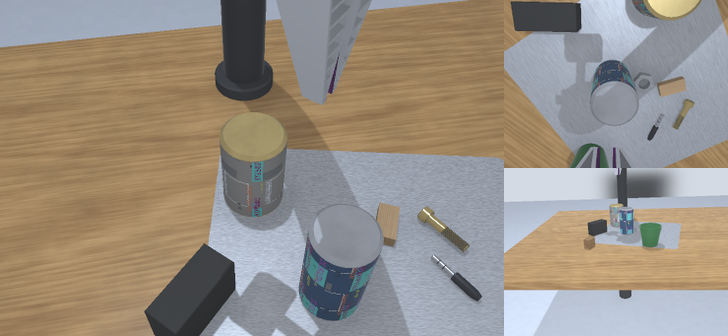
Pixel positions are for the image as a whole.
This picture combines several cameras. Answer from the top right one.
From the fingertips, how would one move along the gripper's axes to arrive at the block at pixel (546, 16)? Left: 0.087 meters, up: 0.064 meters and forward: 0.208 meters.
Looking at the image, is the nut at pixel (645, 86) situated on the gripper's left or right? Right.
How big is the sideways gap from the hand to the bolt at pixel (683, 112), and which way? Right: 0.144 meters.
